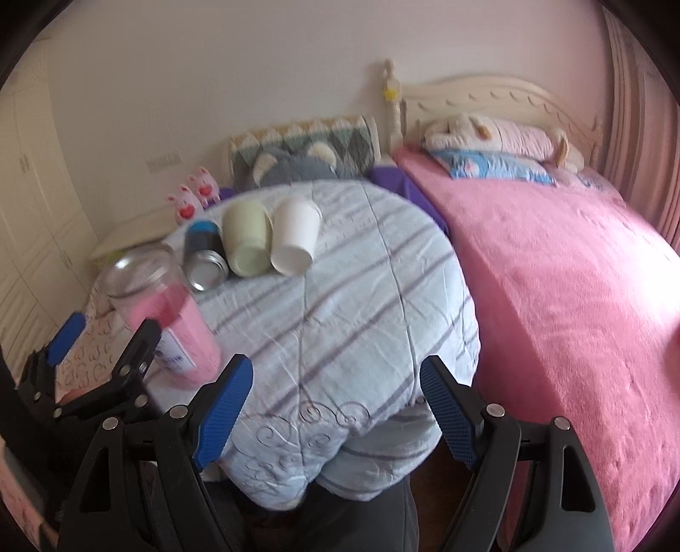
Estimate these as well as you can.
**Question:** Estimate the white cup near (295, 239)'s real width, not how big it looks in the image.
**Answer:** Approximately 5.9 cm

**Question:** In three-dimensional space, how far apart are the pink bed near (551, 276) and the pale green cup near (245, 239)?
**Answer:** Approximately 66.5 cm

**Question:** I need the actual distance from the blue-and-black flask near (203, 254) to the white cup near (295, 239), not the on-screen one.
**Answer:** Approximately 12.3 cm

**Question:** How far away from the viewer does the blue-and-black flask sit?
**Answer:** Approximately 30.8 cm

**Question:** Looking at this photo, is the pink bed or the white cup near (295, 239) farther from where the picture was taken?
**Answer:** The pink bed

